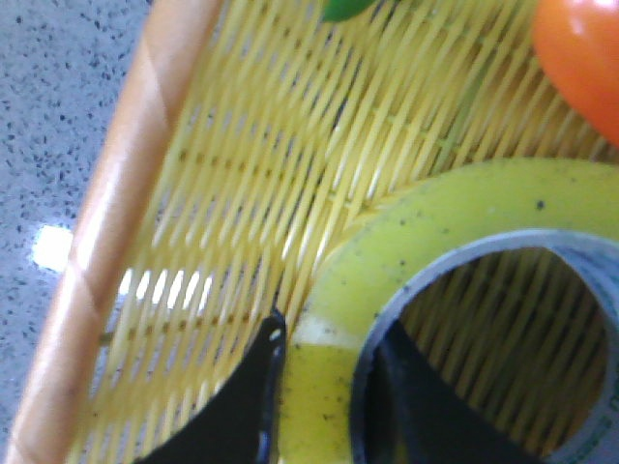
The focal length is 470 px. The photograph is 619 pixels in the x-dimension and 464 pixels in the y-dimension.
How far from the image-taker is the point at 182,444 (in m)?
0.068

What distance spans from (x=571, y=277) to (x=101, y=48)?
7.06 inches

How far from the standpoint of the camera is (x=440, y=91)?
0.154 m

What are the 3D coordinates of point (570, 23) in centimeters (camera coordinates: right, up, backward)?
(6.4, 4.9, -11.8)

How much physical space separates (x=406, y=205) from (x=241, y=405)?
1.79 inches

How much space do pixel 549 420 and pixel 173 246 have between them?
0.127 meters

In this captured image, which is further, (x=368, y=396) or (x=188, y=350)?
(x=188, y=350)

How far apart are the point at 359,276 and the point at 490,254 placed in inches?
2.96

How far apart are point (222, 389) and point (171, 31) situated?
0.077 m

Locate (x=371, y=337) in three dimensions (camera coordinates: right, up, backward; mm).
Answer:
(12, -24, -97)

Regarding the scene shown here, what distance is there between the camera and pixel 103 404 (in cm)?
12.4

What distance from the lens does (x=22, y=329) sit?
181 millimetres

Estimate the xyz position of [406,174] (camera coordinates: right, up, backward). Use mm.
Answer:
(31, 16, -156)

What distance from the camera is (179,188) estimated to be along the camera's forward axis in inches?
4.82

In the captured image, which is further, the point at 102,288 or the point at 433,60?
the point at 433,60

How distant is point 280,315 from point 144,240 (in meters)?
0.058

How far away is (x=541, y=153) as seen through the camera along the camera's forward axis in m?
0.152

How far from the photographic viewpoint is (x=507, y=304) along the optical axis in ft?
0.508

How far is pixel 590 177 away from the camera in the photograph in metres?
0.087

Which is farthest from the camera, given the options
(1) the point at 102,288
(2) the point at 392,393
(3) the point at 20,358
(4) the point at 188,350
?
(3) the point at 20,358

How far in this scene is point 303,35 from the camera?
0.137 metres

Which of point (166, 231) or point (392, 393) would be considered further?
point (166, 231)

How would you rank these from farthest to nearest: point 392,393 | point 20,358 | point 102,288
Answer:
point 20,358 → point 102,288 → point 392,393
